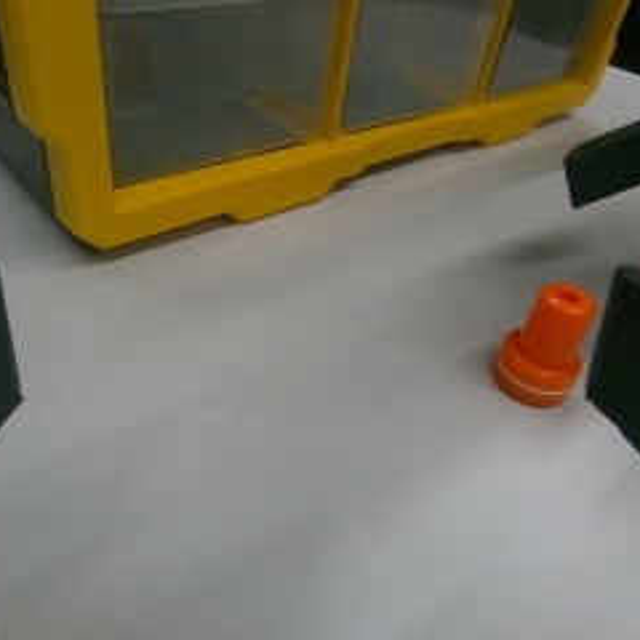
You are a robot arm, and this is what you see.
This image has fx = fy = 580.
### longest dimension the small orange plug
4.1 cm

